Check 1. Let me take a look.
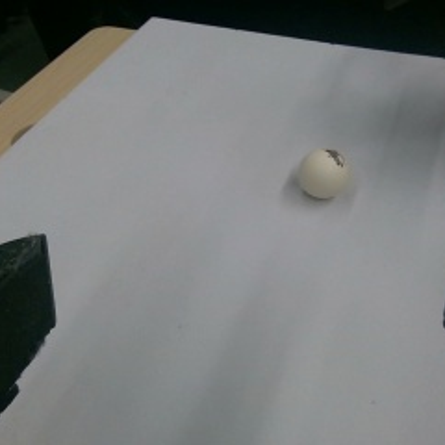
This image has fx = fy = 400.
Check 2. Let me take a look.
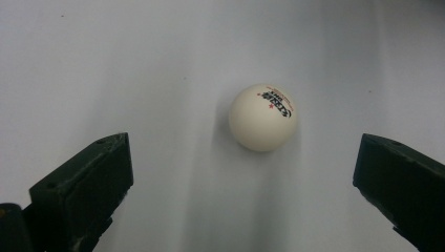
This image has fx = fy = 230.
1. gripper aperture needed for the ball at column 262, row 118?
1.5 inches
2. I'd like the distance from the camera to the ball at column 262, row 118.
4.7 inches
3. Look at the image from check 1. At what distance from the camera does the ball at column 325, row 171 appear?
12.0 inches
